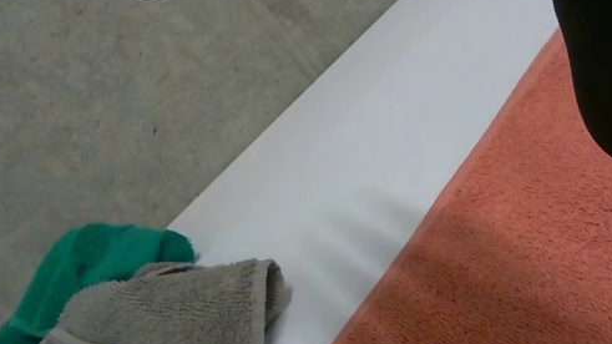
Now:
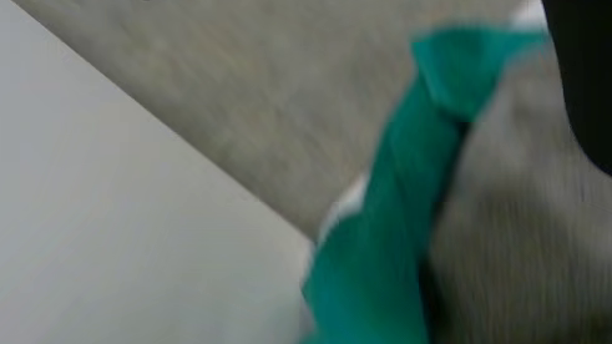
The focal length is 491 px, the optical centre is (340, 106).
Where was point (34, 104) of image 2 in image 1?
out of view
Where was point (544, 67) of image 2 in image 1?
[72, 313]
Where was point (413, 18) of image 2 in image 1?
[106, 194]
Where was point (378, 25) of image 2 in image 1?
[70, 201]
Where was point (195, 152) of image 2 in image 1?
out of view
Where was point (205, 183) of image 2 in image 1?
out of view
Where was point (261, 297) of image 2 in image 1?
out of view
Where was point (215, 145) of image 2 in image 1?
out of view
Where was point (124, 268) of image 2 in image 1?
out of view
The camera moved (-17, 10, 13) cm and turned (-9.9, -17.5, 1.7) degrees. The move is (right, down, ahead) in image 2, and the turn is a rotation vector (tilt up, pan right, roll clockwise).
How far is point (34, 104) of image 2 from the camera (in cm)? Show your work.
In image 1: out of view, so can't triangulate
Depth by eye ≈ 39.3 cm
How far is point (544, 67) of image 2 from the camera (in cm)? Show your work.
In image 1: (72, 313)
Lens distortion: small
Corrected for the turn = (72, 313) rotated by (9.9, 17.5, -1.7) degrees = (256, 208)
Parallax in x = 256 - 544 = -288 px
Pixels from centre = 256 - 340 = -84 px
Depth = (focal length * move right - pixels from centre * move ahead) / parallax = (491 * (-17) - (-84) * 13) / (-288) = (-8347 - (-1092)) / (-288) = -7255 / (-288) = 25.2 cm
